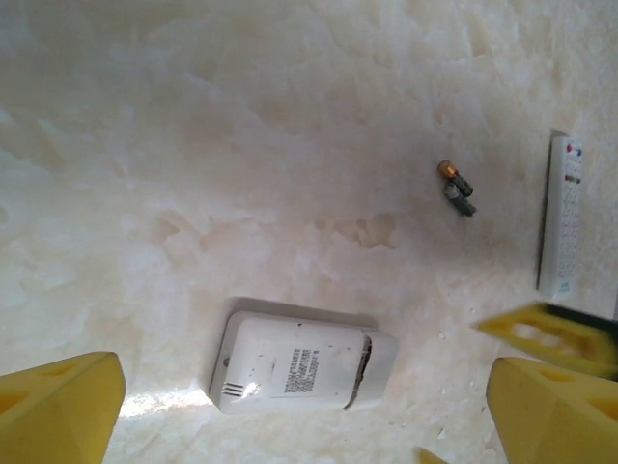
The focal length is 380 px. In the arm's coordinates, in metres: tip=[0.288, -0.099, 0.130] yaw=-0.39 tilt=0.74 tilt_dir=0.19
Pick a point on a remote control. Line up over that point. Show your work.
Remote control: at (562, 217)
Going straight down, the gripper lands at: (159, 289)
Offset right in the picture ≈ 0.422 m
Offset up in the picture ≈ 0.030 m
Picture right, in the arm's axes = (cos(yaw), sin(yaw)) = (cos(-0.39), sin(-0.39)) = (0.925, -0.380)
Picture up, in the arm's axes = (-sin(yaw), cos(yaw)) = (0.380, 0.925)
Move = offset right · picture right + offset up · picture up = 0.422 · (0.925, -0.380) + 0.030 · (0.380, 0.925) = (0.402, -0.133) m
Goal = tip + move = (0.288, -0.099) + (0.402, -0.133) = (0.690, -0.232) m
Length of the move = √(0.402² + (-0.133)²) = 0.423 m
Lined up already (within 0.02 m)? 0.423 ≥ 0.02, so no
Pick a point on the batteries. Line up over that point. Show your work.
Batteries: at (456, 188)
Going straight down, the gripper lands at: (159, 289)
Offset right in the picture ≈ 0.234 m
Offset up in the picture ≈ 0.056 m
Picture right, in the arm's axes = (cos(yaw), sin(yaw)) = (cos(-0.39), sin(-0.39)) = (0.925, -0.380)
Picture up, in the arm's axes = (-sin(yaw), cos(yaw)) = (0.380, 0.925)
Move = offset right · picture right + offset up · picture up = 0.234 · (0.925, -0.380) + 0.056 · (0.380, 0.925) = (0.238, -0.037) m
Goal = tip + move = (0.288, -0.099) + (0.238, -0.037) = (0.526, -0.136) m
Length of the move = √(0.238² + (-0.037)²) = 0.241 m
Lined up already (within 0.02 m)? 0.241 ≥ 0.02, so no
